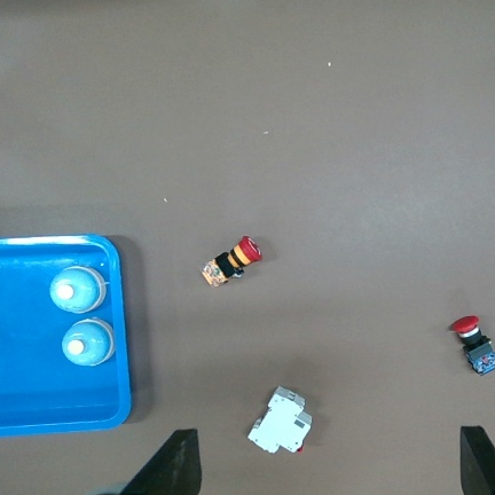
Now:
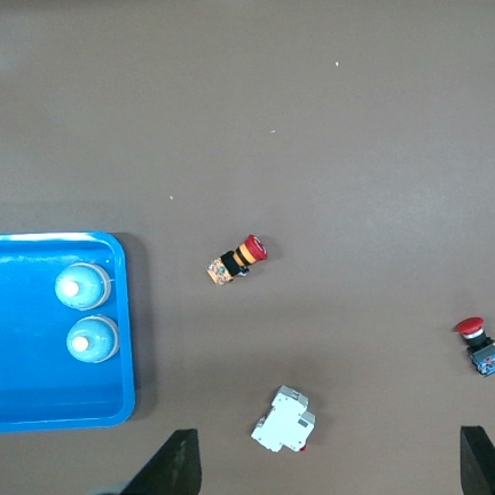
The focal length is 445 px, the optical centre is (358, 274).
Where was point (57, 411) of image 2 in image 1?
[54, 415]
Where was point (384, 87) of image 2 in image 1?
[376, 87]
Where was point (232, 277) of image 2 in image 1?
[226, 279]
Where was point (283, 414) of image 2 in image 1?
[279, 415]
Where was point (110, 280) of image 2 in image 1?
[105, 283]
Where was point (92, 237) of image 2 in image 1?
[86, 240]
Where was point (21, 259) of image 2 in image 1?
[16, 263]
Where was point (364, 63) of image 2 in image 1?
[357, 63]
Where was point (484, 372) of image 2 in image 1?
[480, 371]
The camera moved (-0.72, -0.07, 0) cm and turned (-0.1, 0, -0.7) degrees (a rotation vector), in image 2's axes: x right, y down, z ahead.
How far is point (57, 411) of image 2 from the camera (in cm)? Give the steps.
In image 1: (54, 415)
Lens distortion: too large to triangulate
Depth by eye ~ 60.5 cm
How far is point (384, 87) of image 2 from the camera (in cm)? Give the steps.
In image 1: (376, 87)
Lens distortion: small
Without the rotation = (376, 87) rotated by (0.1, 0, 0.7) degrees = (378, 86)
Parallax in x = 378 - 384 = -6 px, too small to triangulate
Depth by eye ~ 61.3 cm
